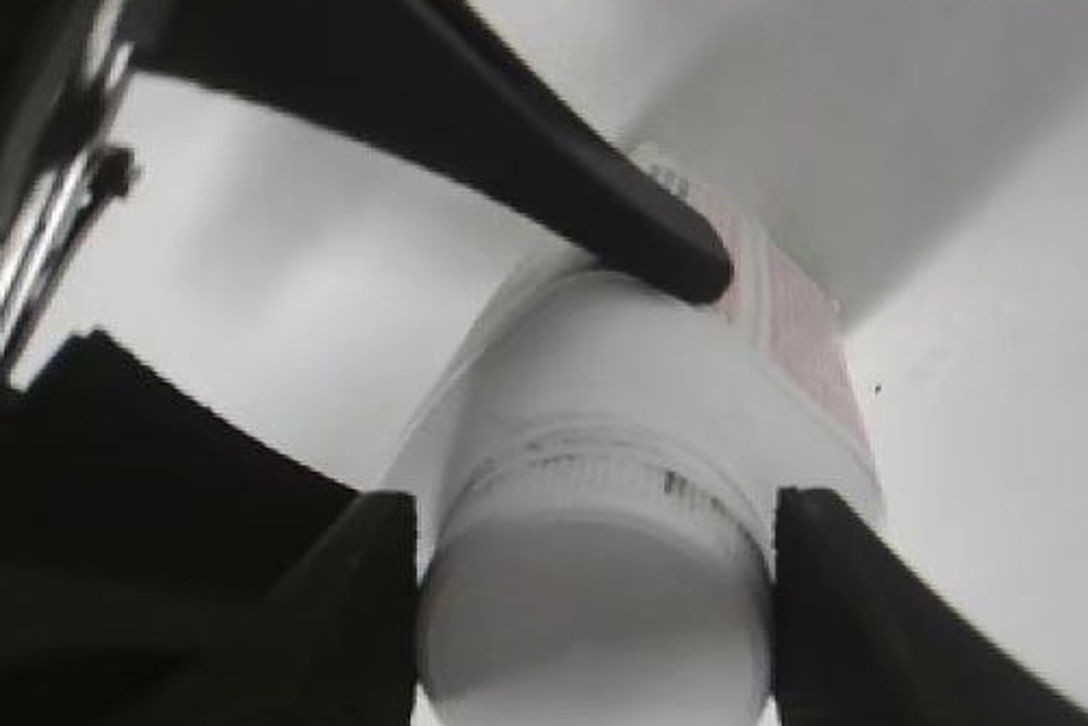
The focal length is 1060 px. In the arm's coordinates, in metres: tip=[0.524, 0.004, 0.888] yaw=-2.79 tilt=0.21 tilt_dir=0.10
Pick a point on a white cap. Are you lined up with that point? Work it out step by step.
White cap: pixel (596, 646)
Spot straight below the gripper: (600, 571)
Gap right in the image: about 0.002 m
Gap up in the image: about -0.001 m
Image right, in the arm's axes = (cos(yaw), sin(yaw)) = (cos(-2.79), sin(-2.79)) = (-0.939, -0.344)
Image up, in the arm's axes = (-sin(yaw), cos(yaw)) = (0.344, -0.939)
Move = gap right * image right + gap up * image up = 0.002 * (-0.939, -0.344) + (-0.001) * (0.344, -0.939) = (-0.002, 0.000) m
New position = tip + move = (0.524, 0.004) + (-0.002, 0.000) = (0.522, 0.004) m
Length of the move = sqrt((-0.002)^2 + 0.000^2) = 0.002 m
Lined up (within 0.02 m)? 0.002 < 0.02, so yes
